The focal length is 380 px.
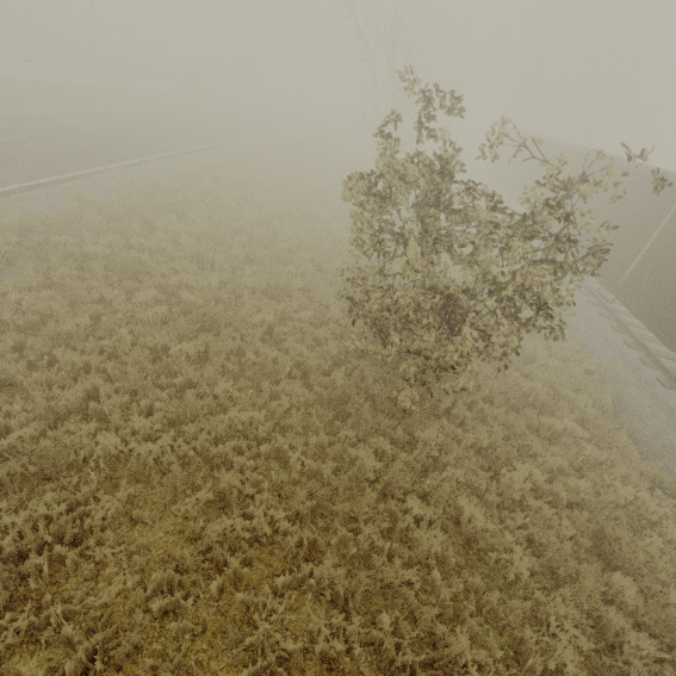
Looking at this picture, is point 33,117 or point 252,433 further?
point 33,117

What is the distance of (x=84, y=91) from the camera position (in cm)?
2677

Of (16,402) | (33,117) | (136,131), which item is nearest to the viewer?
(16,402)

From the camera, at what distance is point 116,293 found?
29.2ft

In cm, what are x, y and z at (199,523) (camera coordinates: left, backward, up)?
(185, -512, -249)

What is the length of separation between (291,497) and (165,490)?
1.83 metres

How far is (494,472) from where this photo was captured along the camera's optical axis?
760 centimetres

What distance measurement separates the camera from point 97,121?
2106 centimetres

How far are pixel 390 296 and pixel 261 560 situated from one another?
15.6ft

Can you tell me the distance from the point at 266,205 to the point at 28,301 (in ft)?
34.3

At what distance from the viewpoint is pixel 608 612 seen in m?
5.47

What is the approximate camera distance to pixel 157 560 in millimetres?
4953

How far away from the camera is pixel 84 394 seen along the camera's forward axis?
6474 millimetres

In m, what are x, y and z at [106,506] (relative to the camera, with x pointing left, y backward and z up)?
(2.94, -4.86, -2.14)

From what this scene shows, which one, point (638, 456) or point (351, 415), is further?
point (638, 456)

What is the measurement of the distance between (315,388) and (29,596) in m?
5.12

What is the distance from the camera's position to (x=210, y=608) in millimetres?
4669

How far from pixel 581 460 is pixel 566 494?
1.51m

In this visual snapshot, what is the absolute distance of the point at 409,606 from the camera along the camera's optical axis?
206 inches

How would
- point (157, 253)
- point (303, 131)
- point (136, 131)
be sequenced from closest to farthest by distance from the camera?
point (157, 253), point (136, 131), point (303, 131)

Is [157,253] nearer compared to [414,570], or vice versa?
[414,570]

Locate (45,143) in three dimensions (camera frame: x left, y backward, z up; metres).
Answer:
(12.08, -15.82, 8.04)
